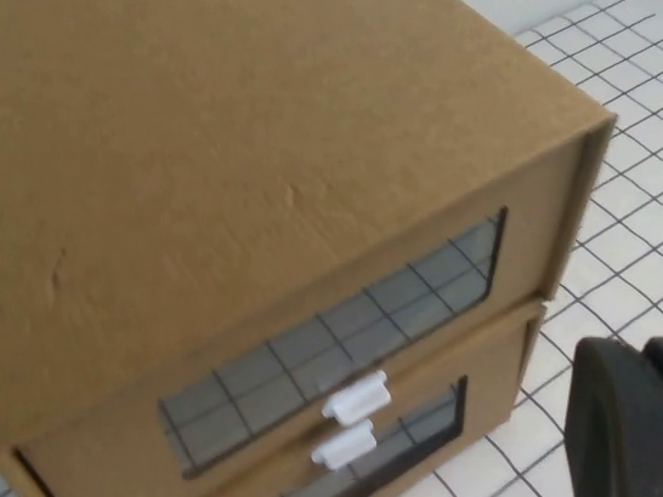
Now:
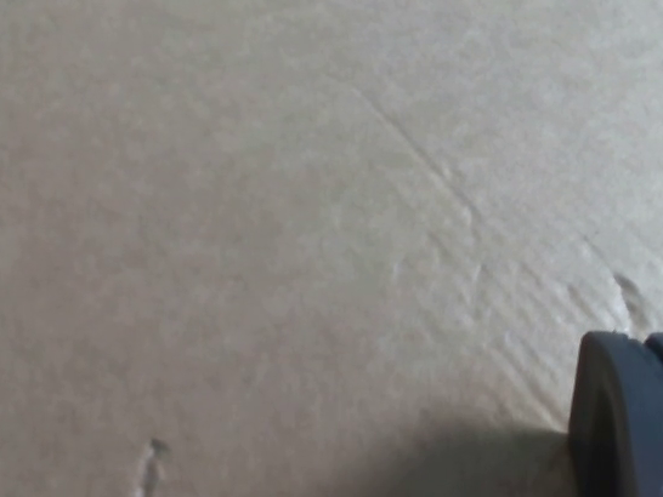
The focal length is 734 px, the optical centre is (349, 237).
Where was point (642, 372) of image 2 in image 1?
on the gripper
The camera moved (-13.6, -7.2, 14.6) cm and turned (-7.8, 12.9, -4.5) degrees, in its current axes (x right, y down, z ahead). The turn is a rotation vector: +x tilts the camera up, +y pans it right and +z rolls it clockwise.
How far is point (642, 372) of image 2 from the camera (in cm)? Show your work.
Match in image 1: it moves with the camera, so can't triangulate
Depth by eye: about 10.3 cm
